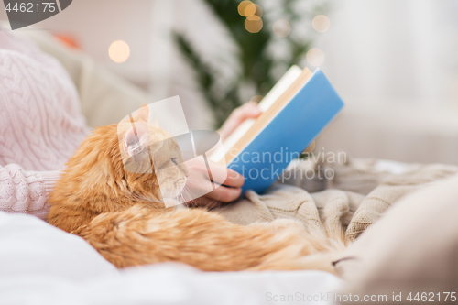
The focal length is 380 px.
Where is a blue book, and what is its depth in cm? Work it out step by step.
Location: (280, 127)
Opposite edges: (239, 172), (327, 79)
Size in pixels = √((327 − 239)² + (172 − 79)²) = 128 px
True size ≈ 22.6 cm
Distance = focal length × true size ÷ size in pixels = 380 × 22.6 ÷ 128 = 67.1 cm
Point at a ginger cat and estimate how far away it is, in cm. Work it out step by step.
Location: (158, 227)
Opposite edges: (64, 175), (331, 271)
Size in pixels = √((331 − 64)² + (271 − 175)²) = 284 px
True size ≈ 35.3 cm
Distance = focal length × true size ÷ size in pixels = 380 × 35.3 ÷ 284 = 47.2 cm
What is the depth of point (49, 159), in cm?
69.6
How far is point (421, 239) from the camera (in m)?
0.343
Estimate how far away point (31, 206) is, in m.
0.550
